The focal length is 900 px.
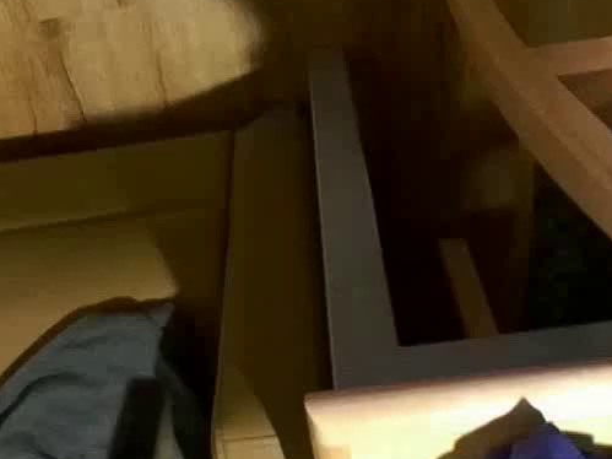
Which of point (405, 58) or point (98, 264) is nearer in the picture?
point (98, 264)

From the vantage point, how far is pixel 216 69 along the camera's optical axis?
1222 mm

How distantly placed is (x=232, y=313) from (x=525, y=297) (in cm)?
30.0

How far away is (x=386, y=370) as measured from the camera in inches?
23.93

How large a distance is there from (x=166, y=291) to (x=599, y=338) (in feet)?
1.426

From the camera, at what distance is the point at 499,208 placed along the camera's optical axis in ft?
4.373

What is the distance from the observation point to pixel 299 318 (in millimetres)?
780

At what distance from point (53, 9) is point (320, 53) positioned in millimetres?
351

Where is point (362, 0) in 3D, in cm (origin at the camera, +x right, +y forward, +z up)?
(6.9, 118.7, 28.9)

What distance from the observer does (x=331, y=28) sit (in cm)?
120.3

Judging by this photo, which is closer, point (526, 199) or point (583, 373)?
point (583, 373)

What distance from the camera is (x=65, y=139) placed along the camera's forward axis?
4.141ft

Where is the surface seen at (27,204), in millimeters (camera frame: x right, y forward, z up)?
(-328, 1044, 29)

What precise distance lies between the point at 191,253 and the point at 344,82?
1.053ft

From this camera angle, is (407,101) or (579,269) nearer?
(579,269)

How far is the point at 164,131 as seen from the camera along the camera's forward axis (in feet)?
4.147

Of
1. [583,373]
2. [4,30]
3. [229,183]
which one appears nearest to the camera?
[583,373]

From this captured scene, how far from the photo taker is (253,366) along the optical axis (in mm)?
732

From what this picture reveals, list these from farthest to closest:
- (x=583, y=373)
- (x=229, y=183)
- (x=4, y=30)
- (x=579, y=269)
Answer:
(x=4, y=30)
(x=229, y=183)
(x=579, y=269)
(x=583, y=373)

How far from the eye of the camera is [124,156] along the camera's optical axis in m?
1.129

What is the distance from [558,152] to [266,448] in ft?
0.981

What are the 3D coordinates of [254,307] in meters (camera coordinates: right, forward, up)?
(-0.047, 0.804, -0.070)

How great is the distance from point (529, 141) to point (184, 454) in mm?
446
